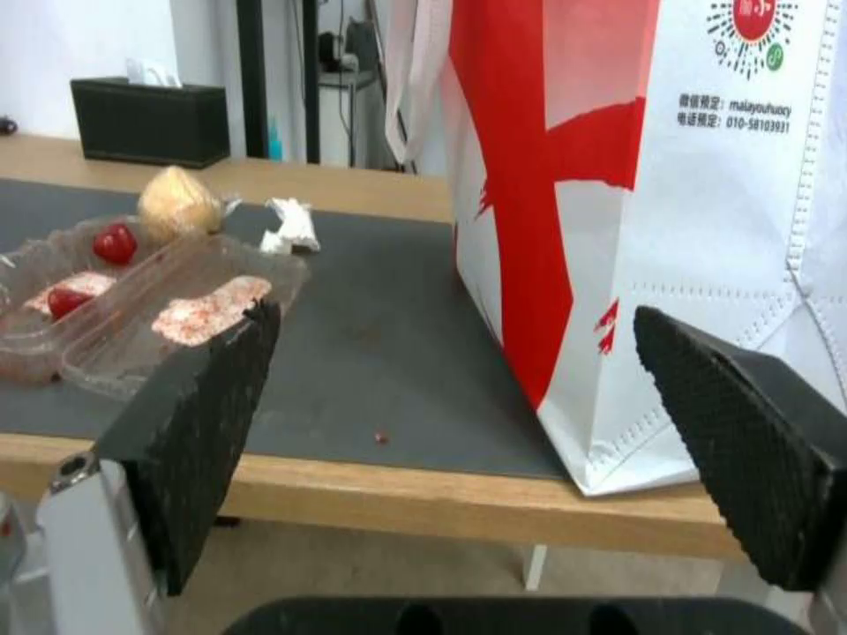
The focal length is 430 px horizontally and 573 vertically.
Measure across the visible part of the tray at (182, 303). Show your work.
Physical size ≈ 19.7 cm
Edge pixels: (61, 370), (271, 255)
Size in the image = √((271 − 61)² + (370 − 255)²) = 239 px
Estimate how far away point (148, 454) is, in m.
0.07
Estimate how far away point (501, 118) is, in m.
0.27
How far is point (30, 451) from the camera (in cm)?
25.2
